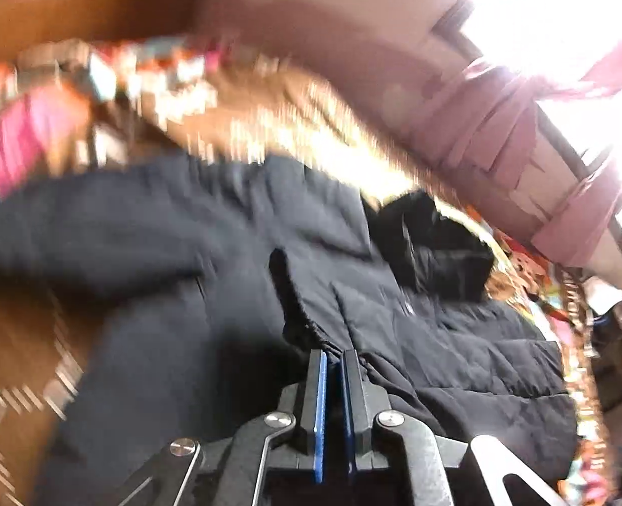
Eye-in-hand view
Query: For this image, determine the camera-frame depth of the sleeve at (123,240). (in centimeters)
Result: Its depth is about 16.6 centimeters.
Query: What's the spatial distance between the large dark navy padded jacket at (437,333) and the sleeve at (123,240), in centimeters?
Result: approx 30.2 centimeters
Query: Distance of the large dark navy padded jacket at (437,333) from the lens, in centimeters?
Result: The large dark navy padded jacket at (437,333) sits about 30.6 centimeters away.
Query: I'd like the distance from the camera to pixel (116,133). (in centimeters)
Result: 34.3 centimeters.
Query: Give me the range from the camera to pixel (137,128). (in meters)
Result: 0.358 meters.
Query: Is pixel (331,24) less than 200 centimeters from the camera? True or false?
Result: true
